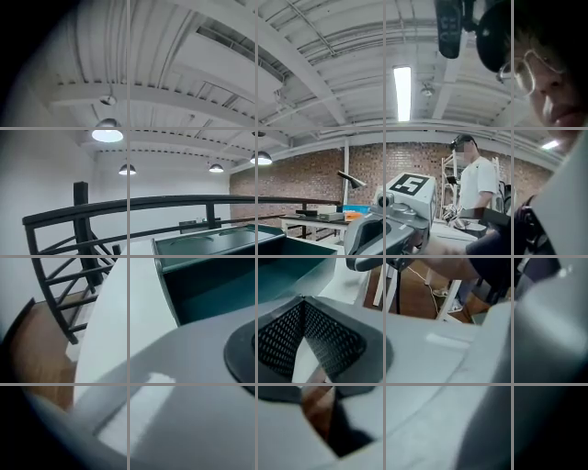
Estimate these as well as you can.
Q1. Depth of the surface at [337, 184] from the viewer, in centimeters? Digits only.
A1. 357

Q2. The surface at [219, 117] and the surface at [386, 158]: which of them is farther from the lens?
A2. surface at [386, 158]

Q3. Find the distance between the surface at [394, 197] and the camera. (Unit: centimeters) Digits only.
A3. 19

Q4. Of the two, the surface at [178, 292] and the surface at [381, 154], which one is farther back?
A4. surface at [381, 154]

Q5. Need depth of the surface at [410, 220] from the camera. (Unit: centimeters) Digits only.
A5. 16

